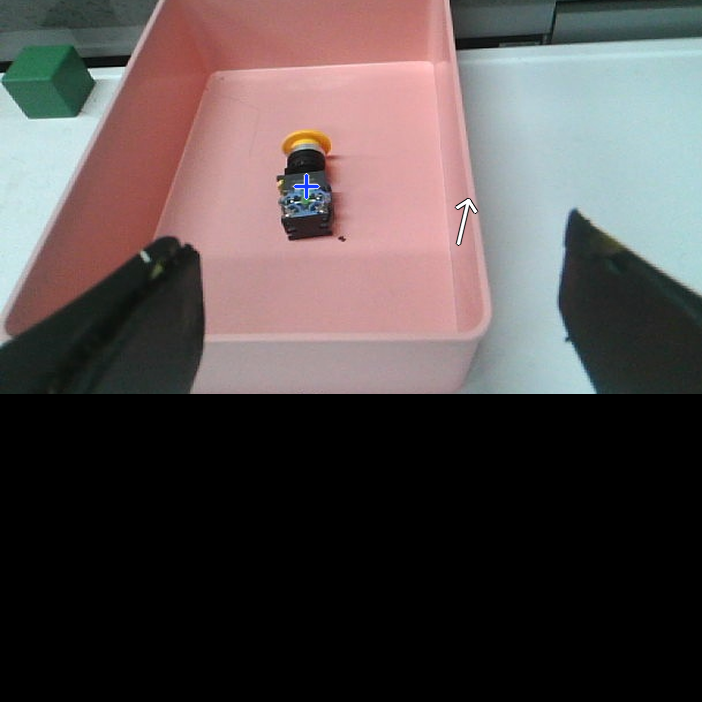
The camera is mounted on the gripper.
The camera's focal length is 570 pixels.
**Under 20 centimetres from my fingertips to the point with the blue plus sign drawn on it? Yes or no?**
no

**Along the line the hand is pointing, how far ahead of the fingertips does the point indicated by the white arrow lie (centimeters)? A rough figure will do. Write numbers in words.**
seventeen centimetres

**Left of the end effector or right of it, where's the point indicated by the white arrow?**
right

